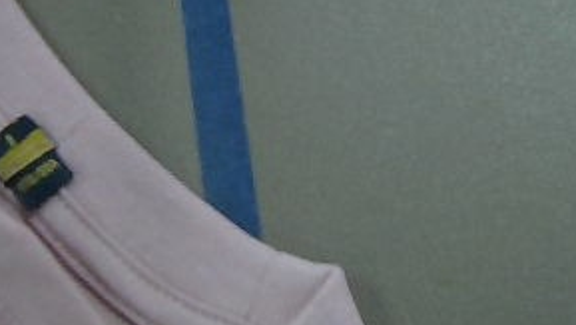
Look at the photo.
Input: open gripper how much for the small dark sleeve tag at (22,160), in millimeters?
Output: 17
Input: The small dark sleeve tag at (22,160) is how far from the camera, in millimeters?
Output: 182
